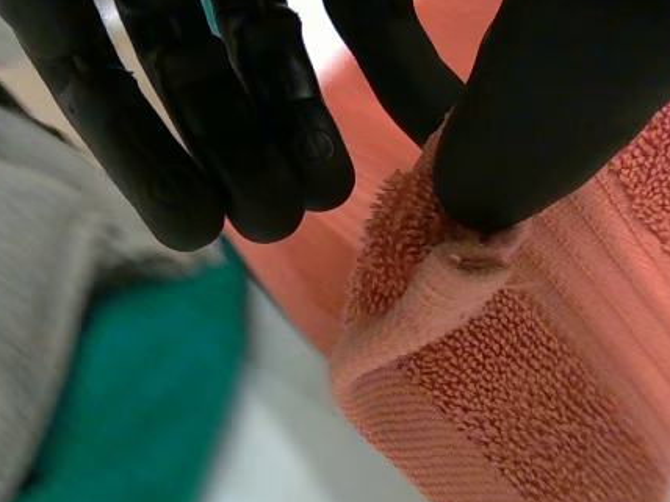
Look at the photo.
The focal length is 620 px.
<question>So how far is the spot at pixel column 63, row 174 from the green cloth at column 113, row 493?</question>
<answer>Approximately 5.0 inches</answer>
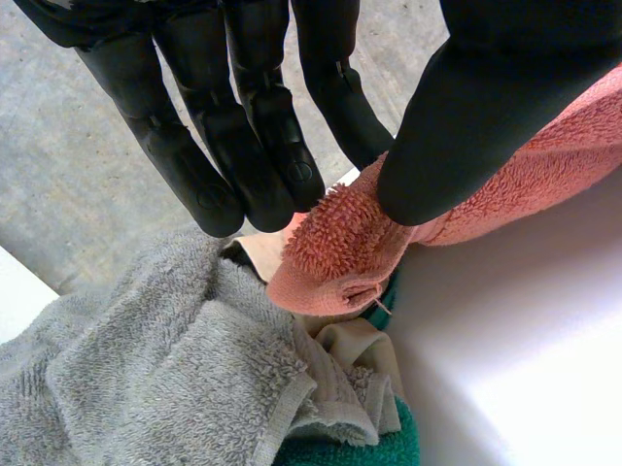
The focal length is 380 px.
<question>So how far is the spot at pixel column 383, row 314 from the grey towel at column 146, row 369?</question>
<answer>Approximately 6.0 inches</answer>
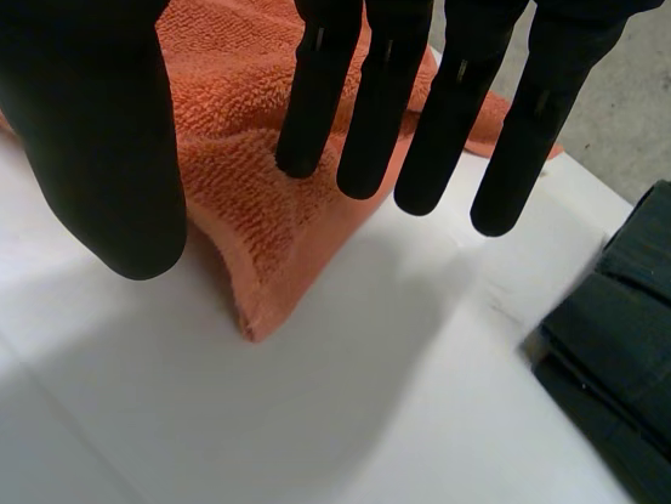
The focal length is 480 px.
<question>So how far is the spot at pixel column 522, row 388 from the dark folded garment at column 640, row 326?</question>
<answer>Approximately 1.8 inches</answer>
